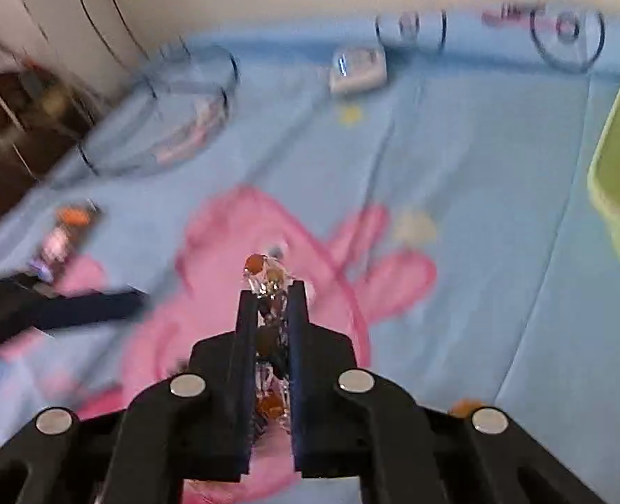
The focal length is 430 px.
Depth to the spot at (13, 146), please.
0.683 m.
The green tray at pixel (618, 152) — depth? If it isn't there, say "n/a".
0.206 m.
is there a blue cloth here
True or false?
True.
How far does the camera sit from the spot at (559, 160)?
0.258 m.
